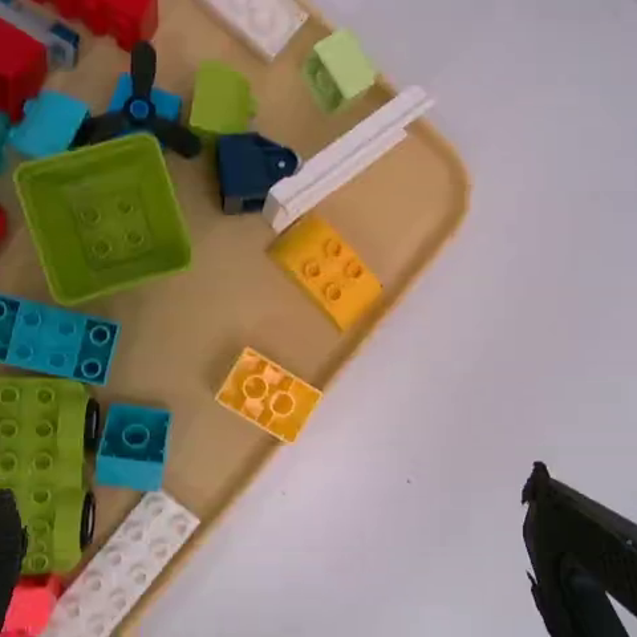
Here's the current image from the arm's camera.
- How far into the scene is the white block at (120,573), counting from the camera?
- It's 26.5 cm away.
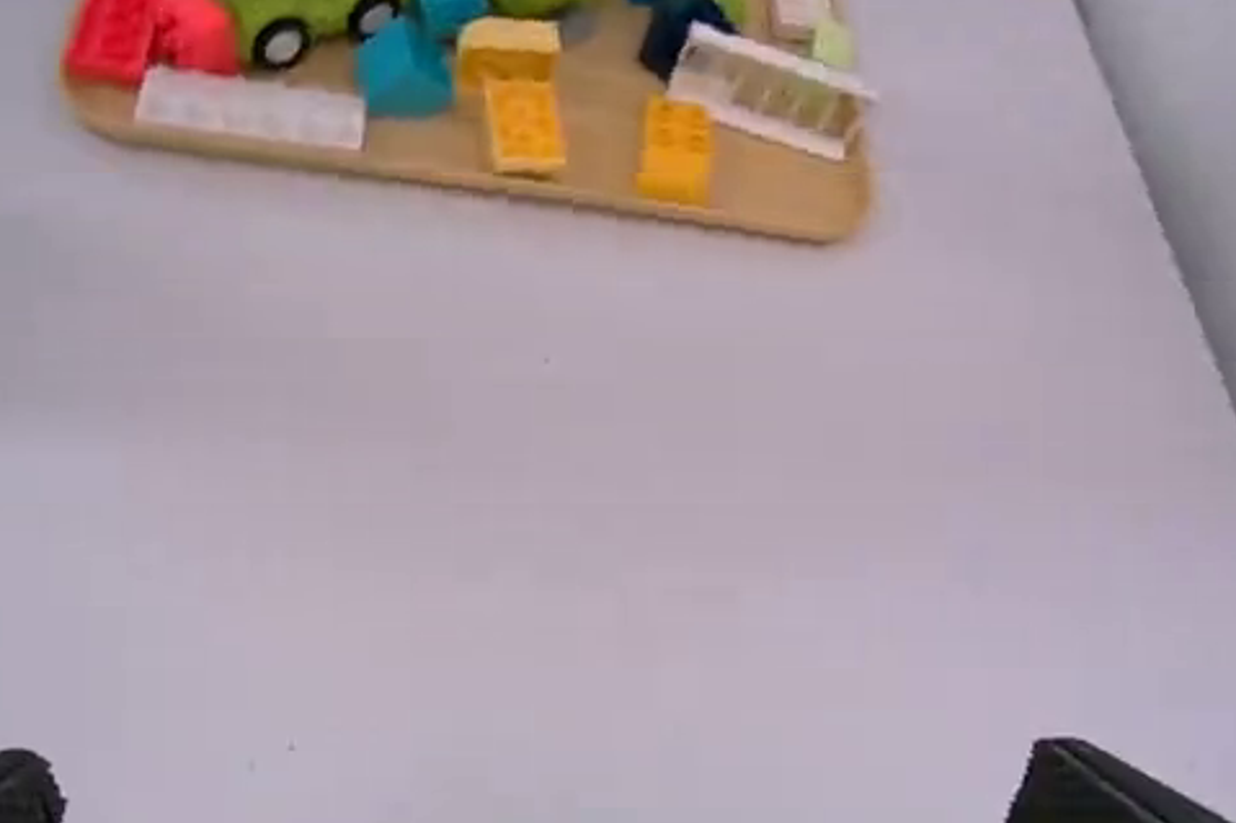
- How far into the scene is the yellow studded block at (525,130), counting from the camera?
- It's 45.2 cm away.
